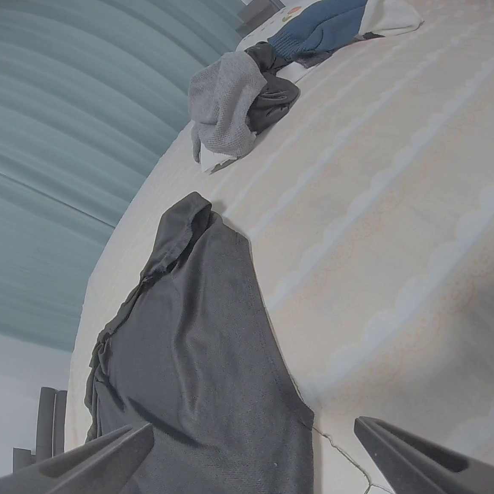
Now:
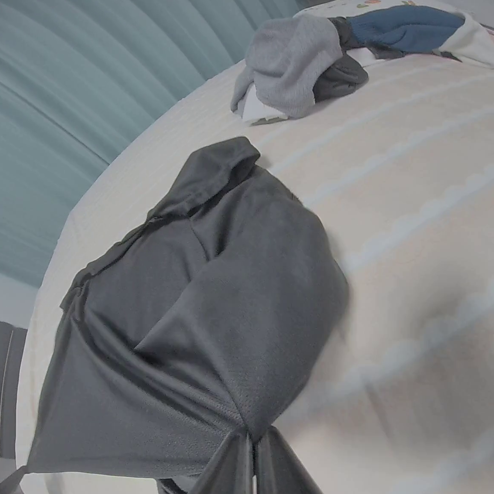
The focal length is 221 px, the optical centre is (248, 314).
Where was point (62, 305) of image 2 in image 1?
[91, 364]
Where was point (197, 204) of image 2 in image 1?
[173, 259]
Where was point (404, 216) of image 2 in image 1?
[334, 222]
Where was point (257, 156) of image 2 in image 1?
[208, 206]
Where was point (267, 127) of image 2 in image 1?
[222, 172]
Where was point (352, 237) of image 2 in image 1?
[290, 258]
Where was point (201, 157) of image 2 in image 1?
[168, 217]
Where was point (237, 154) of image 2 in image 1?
[193, 208]
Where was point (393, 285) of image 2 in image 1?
[329, 293]
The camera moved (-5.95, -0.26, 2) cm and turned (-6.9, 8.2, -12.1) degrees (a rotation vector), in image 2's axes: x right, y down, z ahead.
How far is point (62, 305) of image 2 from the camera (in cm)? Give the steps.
Same point in image 1: (91, 364)
Lens distortion: too large to triangulate
Estimated depth ≈ 39.9 cm
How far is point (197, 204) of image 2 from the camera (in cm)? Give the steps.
Same point in image 1: (173, 259)
Lens distortion: too large to triangulate
Estimated depth ≈ 23.7 cm
